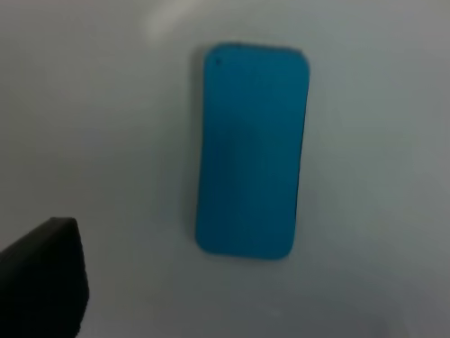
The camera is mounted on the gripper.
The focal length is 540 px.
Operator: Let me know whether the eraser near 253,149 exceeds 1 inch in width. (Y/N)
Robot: Y
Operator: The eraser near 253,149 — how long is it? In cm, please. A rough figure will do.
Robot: The true length of the eraser near 253,149, not its pixel size, is 10 centimetres.
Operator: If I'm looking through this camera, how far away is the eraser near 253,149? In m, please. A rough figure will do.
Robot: In camera coordinates, the eraser near 253,149 has a depth of 0.25 metres.
